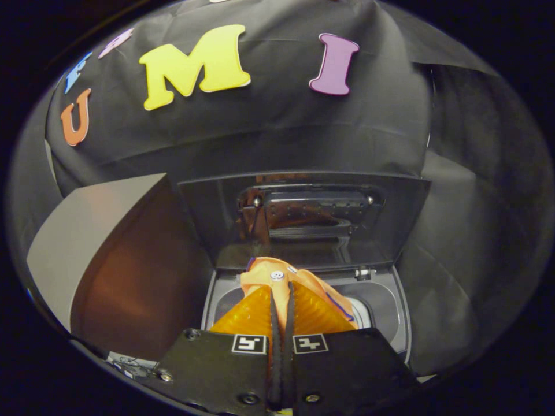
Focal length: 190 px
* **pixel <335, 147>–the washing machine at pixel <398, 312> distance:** 581 millimeters
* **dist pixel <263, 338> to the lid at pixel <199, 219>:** 217 millimeters
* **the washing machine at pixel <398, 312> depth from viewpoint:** 232 millimeters
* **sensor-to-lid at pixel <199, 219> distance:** 246 millimeters
